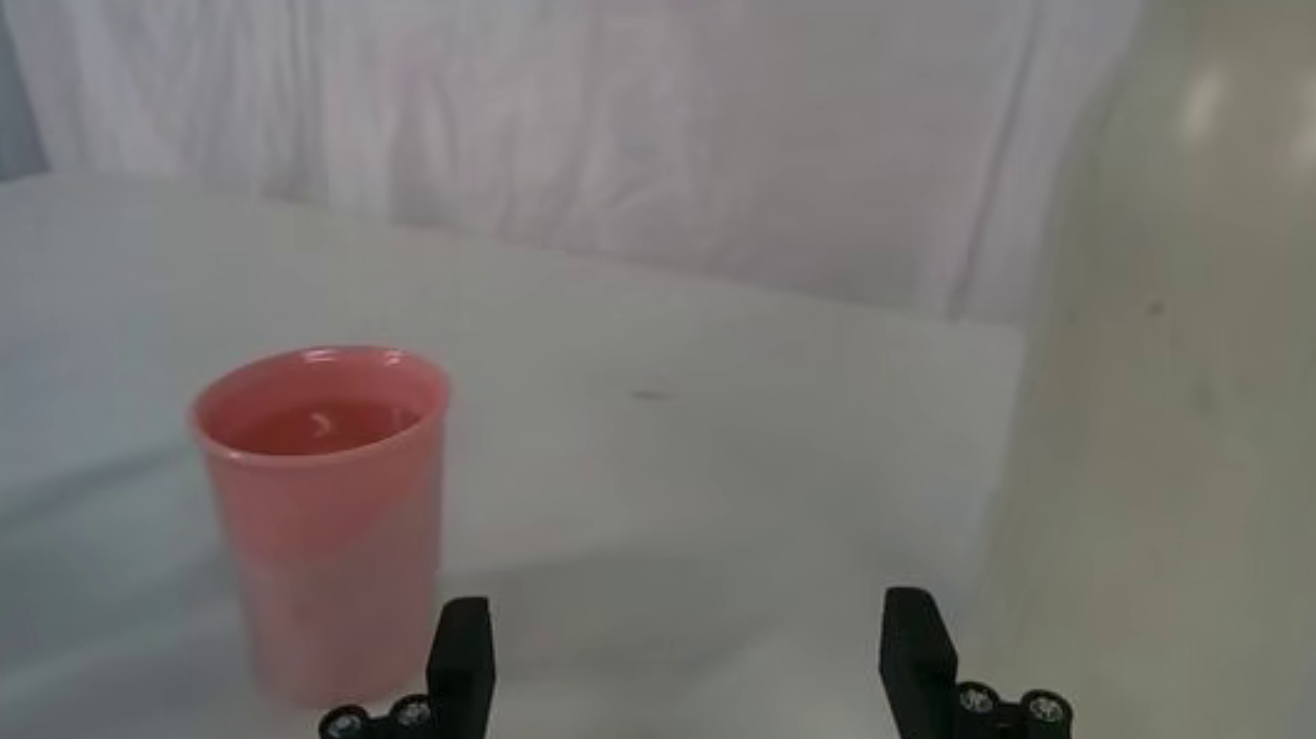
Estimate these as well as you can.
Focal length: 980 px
### What would you say the width of the pink cup located at (312, 563) is? In metres, please.
Roughly 0.056 metres

